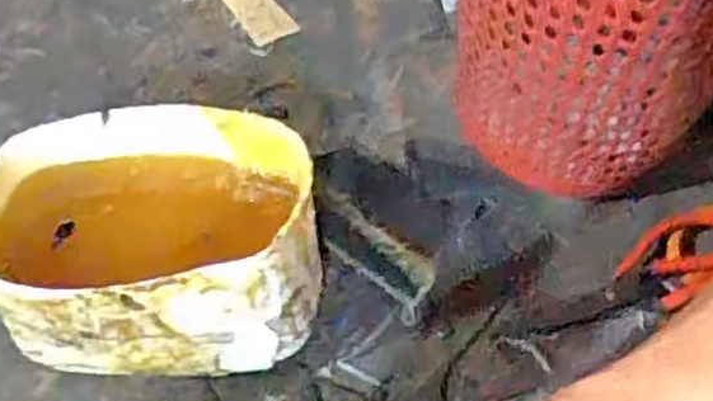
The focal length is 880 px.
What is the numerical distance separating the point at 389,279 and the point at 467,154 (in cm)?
13.2

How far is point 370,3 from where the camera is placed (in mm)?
800

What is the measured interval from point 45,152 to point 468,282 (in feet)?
0.935

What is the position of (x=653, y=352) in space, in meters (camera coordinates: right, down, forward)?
(0.134, 0.068, 0.386)

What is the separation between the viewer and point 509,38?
0.558m

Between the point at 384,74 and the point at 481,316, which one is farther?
the point at 384,74

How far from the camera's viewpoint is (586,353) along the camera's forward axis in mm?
583

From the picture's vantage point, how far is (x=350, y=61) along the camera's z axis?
30.00 inches

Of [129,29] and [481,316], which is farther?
[129,29]

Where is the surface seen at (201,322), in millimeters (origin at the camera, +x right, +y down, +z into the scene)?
(-89, 71, 512)

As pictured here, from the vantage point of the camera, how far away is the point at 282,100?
730mm

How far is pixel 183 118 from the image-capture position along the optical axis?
0.559 metres

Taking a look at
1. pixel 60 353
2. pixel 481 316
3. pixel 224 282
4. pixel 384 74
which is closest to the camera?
pixel 224 282

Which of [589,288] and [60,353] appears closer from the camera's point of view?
[60,353]

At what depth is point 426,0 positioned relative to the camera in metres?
0.817

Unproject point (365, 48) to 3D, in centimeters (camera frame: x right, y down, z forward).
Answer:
(0.8, -13.1, 77.0)

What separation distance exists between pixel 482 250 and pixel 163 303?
0.238 m

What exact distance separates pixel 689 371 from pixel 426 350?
230 millimetres

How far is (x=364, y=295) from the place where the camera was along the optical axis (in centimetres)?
59.5

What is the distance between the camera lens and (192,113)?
1.827ft

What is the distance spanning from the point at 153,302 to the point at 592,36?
0.967 ft

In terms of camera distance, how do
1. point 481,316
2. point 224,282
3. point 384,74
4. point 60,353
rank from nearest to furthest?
point 224,282
point 60,353
point 481,316
point 384,74

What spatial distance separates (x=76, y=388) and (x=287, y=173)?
0.195 m
